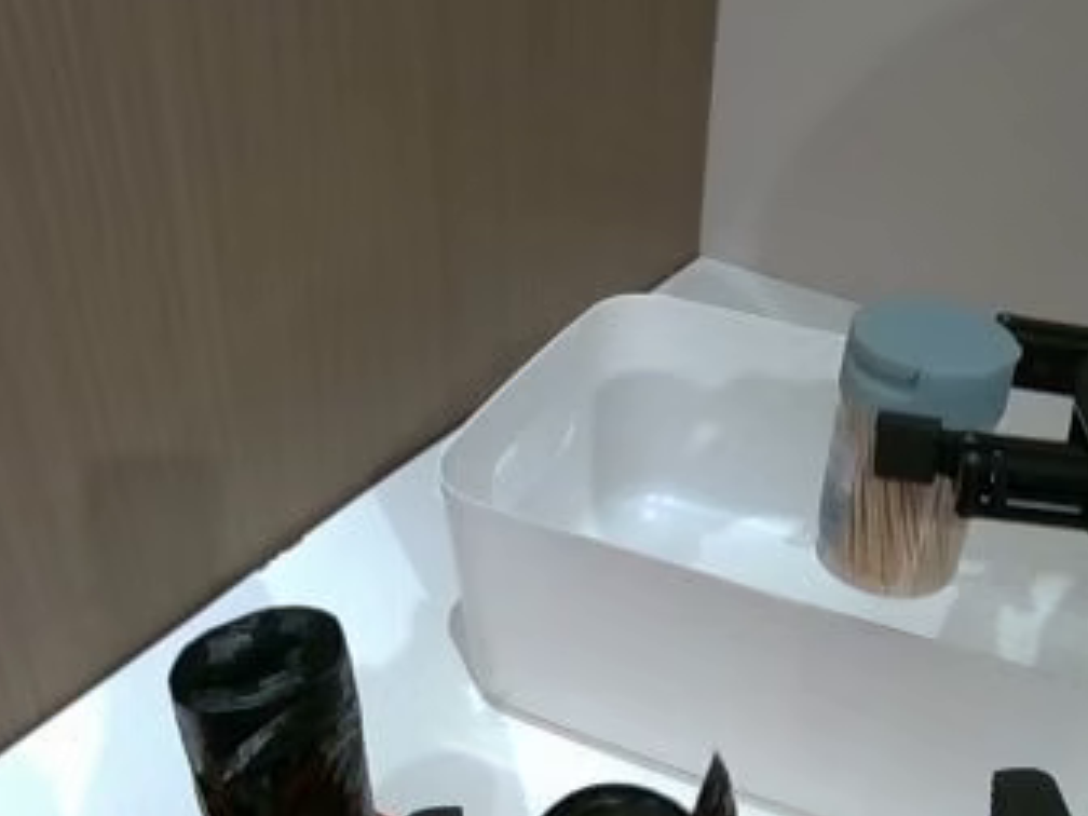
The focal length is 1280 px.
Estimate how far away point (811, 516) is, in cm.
65.6
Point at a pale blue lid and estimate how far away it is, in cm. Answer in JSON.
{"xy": [921, 357], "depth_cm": 35.9}
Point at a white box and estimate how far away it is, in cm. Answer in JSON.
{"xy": [655, 610], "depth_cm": 47.4}
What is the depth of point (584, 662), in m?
0.509
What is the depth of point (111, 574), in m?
0.543
